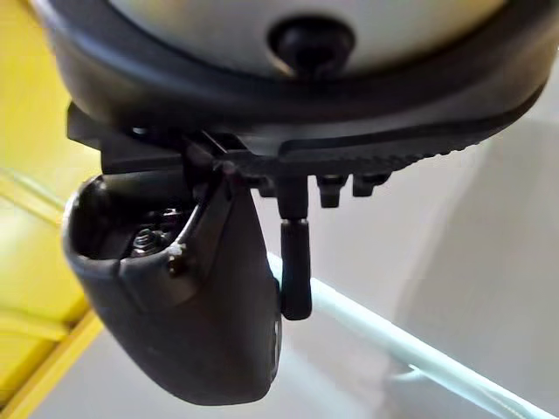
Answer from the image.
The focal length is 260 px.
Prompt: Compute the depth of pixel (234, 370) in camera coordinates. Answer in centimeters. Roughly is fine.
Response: 7 cm

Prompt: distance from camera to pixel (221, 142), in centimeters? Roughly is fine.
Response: 6 cm

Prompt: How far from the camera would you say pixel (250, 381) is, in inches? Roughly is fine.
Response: 3 in

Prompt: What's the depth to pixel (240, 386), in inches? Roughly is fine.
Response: 3 in

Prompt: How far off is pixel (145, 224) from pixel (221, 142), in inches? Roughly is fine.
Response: 1 in

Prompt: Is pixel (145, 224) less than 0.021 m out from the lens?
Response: no

